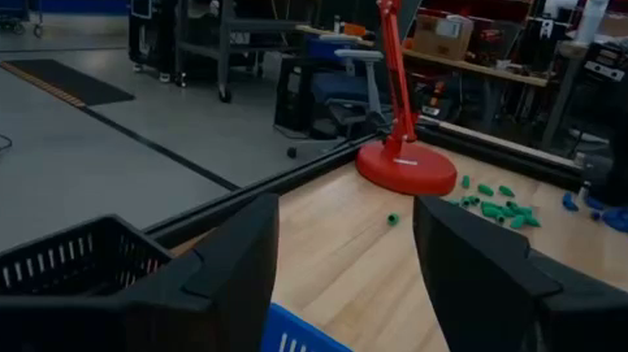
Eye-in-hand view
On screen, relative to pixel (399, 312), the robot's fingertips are higher.
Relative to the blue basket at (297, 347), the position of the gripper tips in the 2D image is higher.
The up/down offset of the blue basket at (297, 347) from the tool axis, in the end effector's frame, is 13.6 centimetres down.
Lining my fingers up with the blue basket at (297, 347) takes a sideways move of 2.1 centimetres to the left.
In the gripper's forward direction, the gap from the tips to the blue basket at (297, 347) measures 8.9 centimetres.
